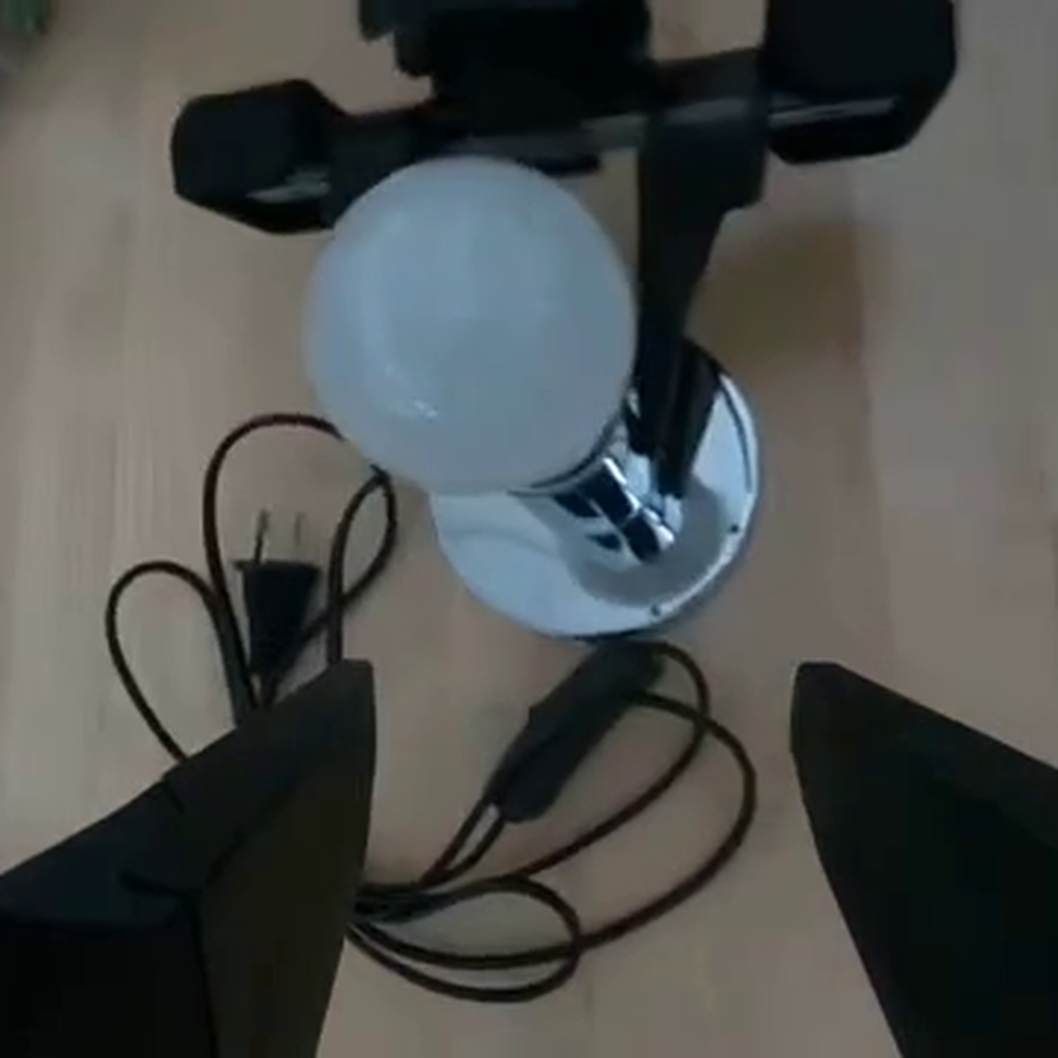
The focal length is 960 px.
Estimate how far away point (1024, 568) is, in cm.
27.6
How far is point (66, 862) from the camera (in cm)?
6.3
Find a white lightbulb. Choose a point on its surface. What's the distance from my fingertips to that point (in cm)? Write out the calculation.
Where the fingertips would meet: at (580, 701), depth ≈ 11.0 cm
White lightbulb: at (468, 292), depth ≈ 15.8 cm
Forward = object depth - fingertip depth = 15.8 - 11.0 = 4.8 cm
Right of the fingertips ≈ -1.4 cm
Down from the fingertips ≈ -5.9 cm
Total distance = sqrt(forward^2 + right^2 + down^2) = sqrt(4.8^2 + (-1.4)^2 + (-5.9)^2) = 7.7 cm
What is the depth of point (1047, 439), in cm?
28.2
